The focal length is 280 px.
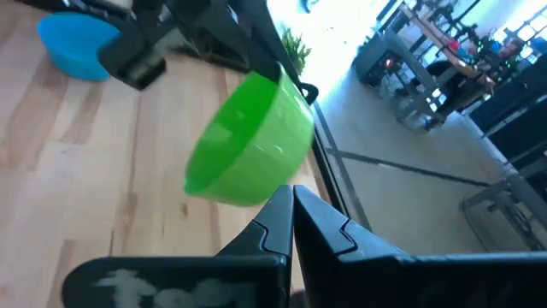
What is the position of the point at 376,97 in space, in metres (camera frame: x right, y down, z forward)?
(1.293, -0.683, 3.452)

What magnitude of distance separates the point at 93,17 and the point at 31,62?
12.9cm

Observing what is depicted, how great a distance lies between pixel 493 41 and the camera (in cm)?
306.8

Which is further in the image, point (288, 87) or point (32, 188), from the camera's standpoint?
point (32, 188)

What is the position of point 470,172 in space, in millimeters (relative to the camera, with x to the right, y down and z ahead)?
(2425, 240, 3370)

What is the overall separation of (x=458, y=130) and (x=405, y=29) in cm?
182.6

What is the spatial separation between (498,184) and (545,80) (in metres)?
2.286

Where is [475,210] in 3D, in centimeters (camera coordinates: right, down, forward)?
(204.3, 57.6, 276.5)

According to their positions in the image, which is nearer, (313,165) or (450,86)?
(313,165)

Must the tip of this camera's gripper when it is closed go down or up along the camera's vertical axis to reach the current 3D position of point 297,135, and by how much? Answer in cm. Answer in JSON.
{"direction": "up", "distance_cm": 3.0}

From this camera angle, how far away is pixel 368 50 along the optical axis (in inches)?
138.30

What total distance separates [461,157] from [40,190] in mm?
4213

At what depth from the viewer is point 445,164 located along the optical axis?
3.147 meters

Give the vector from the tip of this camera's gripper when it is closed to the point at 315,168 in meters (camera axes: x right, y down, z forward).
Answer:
(0.078, 0.013, 0.465)

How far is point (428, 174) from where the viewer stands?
278.6cm

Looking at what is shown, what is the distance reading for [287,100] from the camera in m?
0.178

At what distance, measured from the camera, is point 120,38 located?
0.183m

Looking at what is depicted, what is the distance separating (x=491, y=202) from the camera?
9.352 feet

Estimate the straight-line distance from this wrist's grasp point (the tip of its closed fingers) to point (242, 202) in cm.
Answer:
8.4

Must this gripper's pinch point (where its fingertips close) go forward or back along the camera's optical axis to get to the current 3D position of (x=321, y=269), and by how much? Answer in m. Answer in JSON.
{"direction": "back", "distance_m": 0.037}

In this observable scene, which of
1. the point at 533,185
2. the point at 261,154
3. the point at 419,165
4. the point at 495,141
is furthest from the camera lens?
the point at 495,141

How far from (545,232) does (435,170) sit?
0.958 meters

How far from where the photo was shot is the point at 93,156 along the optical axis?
14.26 inches

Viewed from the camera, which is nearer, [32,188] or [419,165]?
[32,188]

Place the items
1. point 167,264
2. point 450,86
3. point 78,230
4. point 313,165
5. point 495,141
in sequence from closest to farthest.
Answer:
point 167,264
point 78,230
point 313,165
point 450,86
point 495,141

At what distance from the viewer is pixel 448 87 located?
3.167 metres

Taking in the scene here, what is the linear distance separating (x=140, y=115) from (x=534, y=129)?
511.5 centimetres
